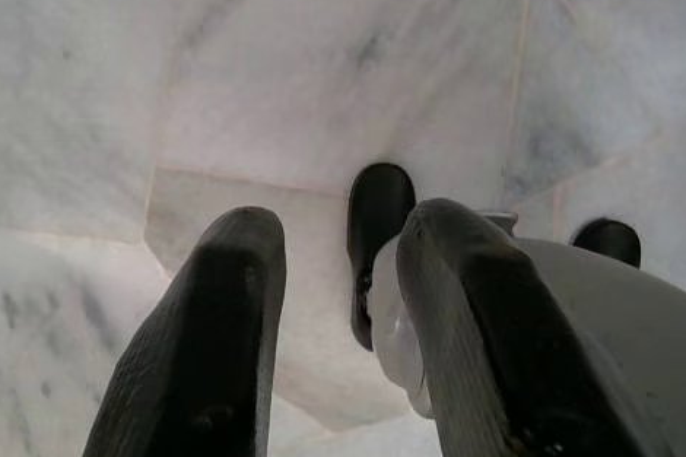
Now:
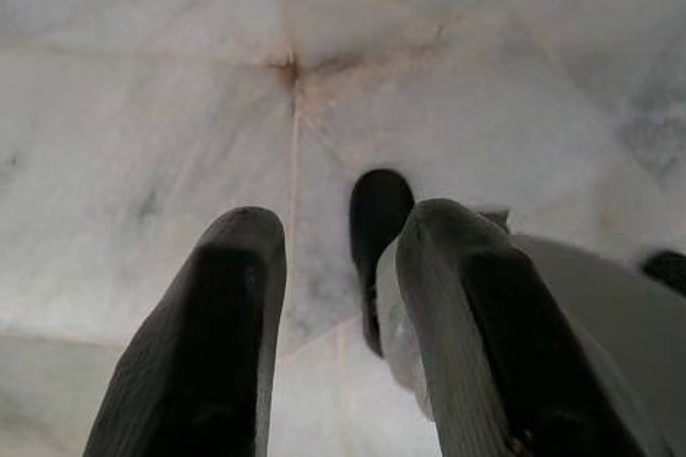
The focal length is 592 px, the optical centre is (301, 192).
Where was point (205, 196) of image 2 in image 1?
[429, 44]
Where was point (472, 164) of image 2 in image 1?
out of view
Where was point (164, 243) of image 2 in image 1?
[382, 89]
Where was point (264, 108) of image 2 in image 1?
out of view
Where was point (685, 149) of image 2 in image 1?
out of view
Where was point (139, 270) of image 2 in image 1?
[353, 116]
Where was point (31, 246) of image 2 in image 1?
[242, 83]
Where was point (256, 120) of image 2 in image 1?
out of view
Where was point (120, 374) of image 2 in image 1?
on the gripper
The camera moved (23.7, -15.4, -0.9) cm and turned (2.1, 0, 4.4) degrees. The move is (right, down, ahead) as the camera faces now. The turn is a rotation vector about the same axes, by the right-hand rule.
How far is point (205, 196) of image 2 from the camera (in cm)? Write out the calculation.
Match in image 1: (429, 44)
Lens distortion: small
With the camera's turn undone = (429, 44) rotated by (-2.1, 0, -4.4) degrees = (417, 58)
Parallax in x = 417 - 205 = 212 px
Pixels from centre = 417 - 301 = 116 px
Depth = (focal length * move right - pixels from centre * move ahead) / parallax = (592 * 23.7 - 116 * (-0.9)) / 212 = (14030.4 - (-104.4)) / 212 = 14134.8 / 212 = 66.7 cm
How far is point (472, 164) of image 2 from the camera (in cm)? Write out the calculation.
Match in image 1: out of view, so can't triangulate
Depth ≈ 64.5 cm
